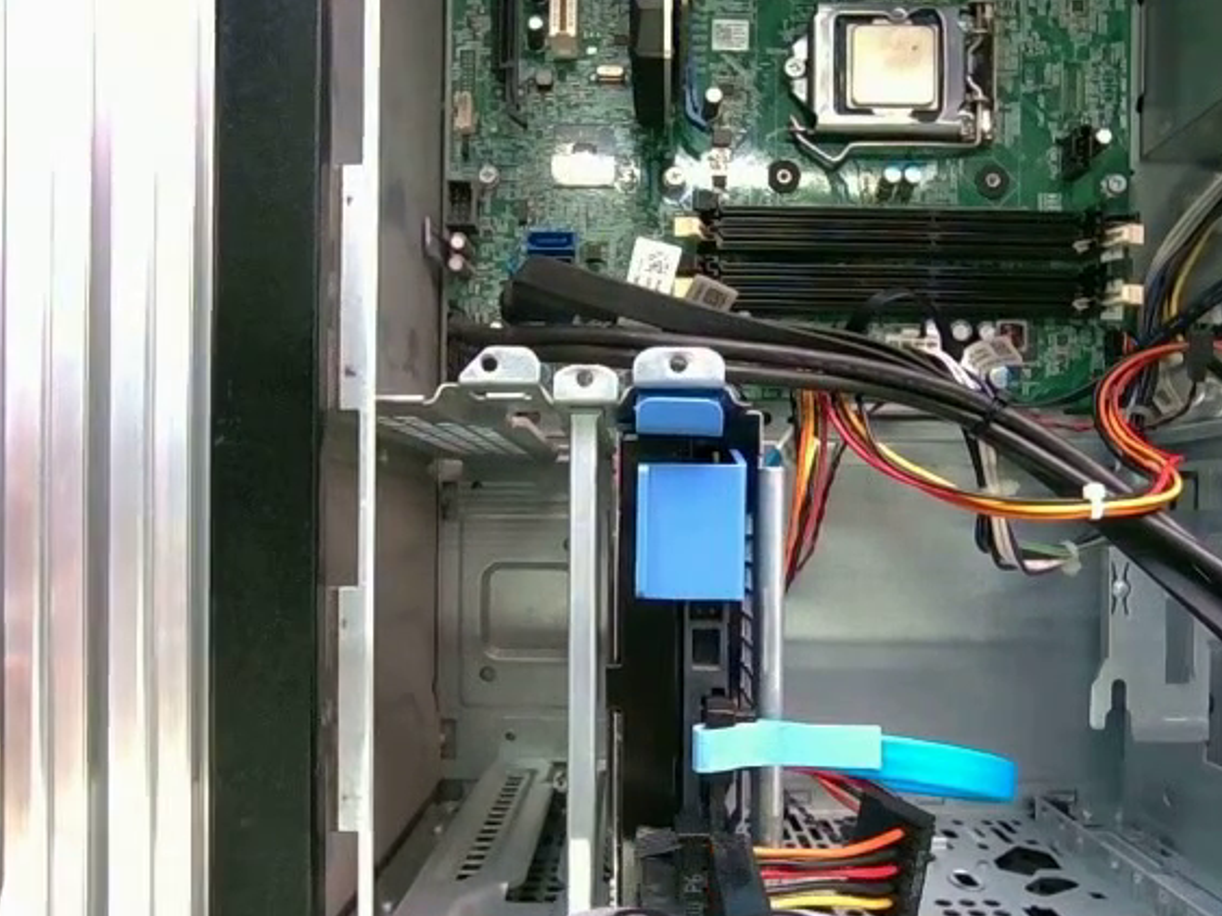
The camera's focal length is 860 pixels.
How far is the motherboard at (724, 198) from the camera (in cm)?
30.7
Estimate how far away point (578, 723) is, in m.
0.169
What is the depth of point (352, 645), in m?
0.155
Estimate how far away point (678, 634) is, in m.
0.173
